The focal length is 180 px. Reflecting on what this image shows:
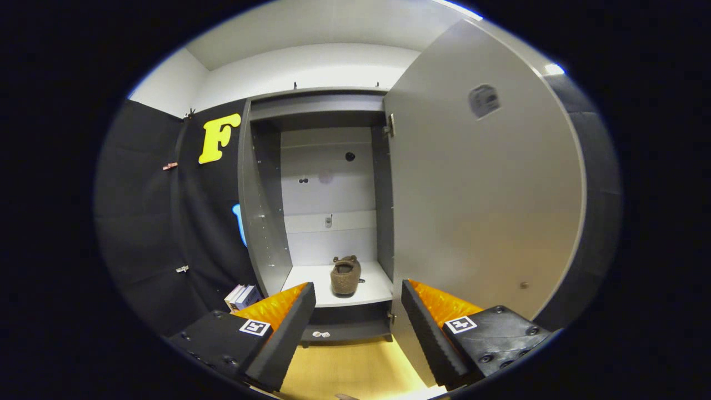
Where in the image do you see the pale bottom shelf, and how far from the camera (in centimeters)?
(375, 288), 47.9 centimeters

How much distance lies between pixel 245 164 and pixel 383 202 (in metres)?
0.40

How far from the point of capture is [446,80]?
17.6cm

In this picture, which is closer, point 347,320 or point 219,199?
point 347,320

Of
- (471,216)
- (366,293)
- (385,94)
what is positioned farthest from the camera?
(366,293)

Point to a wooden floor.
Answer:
[344,369]

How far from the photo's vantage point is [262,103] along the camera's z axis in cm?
33.7

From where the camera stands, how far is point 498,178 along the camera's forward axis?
146mm

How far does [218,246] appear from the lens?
70.5cm

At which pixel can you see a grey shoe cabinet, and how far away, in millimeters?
(261, 223), 422 millimeters

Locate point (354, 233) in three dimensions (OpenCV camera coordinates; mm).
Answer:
(-21, 114, 679)

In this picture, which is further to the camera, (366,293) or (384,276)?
(384,276)

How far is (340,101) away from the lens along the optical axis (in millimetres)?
377

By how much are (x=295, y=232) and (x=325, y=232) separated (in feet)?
0.38

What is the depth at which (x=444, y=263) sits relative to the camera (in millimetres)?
242

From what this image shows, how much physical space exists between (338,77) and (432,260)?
3.752ft

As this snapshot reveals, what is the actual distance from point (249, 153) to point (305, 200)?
317 mm

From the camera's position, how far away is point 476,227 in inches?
7.15

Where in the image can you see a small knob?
(522,284)

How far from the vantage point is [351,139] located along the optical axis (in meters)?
0.63

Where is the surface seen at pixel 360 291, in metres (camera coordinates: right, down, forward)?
(0.003, 0.274, 0.464)
